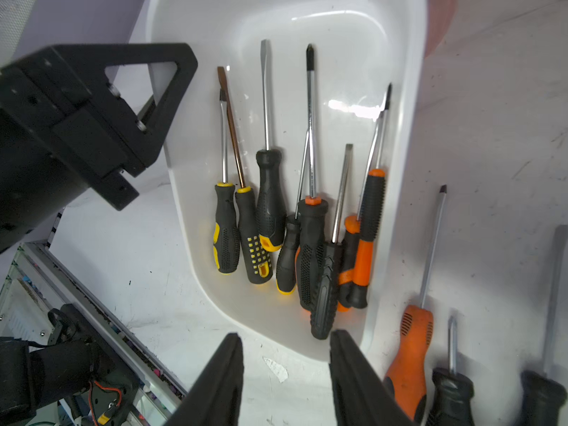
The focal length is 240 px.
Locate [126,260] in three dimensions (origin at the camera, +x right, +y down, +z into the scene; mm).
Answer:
(-238, 67, 363)

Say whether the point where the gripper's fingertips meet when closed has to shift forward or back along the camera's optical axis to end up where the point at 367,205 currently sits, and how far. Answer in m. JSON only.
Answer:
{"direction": "forward", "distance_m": 0.069}

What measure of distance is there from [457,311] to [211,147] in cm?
24.3

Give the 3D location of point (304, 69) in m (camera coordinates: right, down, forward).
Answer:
(0.015, -0.102, 0.180)

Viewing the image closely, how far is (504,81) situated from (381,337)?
9.29 inches

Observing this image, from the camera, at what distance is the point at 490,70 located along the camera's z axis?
0.212 meters

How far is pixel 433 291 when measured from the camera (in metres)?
0.204

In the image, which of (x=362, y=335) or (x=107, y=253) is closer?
(x=362, y=335)

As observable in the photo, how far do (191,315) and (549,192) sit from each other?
36.6cm

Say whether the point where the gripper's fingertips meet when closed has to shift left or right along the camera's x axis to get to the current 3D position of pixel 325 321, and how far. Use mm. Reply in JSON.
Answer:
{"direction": "right", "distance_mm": 31}

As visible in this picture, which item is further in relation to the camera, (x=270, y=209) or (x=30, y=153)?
(x=270, y=209)

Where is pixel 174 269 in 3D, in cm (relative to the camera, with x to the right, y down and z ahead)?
(-14.8, 7.0, 32.3)

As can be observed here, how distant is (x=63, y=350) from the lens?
0.318 metres

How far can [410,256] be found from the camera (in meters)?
0.214

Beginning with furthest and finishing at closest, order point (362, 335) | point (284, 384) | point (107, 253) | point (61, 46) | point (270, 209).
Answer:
point (107, 253) > point (284, 384) > point (270, 209) > point (362, 335) > point (61, 46)

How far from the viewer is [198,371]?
283 mm

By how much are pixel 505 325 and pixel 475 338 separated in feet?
0.074

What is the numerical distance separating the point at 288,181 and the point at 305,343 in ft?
0.418

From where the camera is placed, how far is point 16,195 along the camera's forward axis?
0.123 meters

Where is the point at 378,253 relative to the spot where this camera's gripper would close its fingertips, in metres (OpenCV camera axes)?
(0.049, -0.030, 0.030)

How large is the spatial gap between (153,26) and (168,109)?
51 millimetres

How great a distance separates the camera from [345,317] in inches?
7.55

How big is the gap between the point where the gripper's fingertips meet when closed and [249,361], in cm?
19.5

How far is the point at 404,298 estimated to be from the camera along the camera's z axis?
21.1cm

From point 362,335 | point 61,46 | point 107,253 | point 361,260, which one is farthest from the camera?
point 107,253

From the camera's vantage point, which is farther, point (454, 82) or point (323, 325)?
point (454, 82)

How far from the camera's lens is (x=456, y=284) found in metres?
0.198
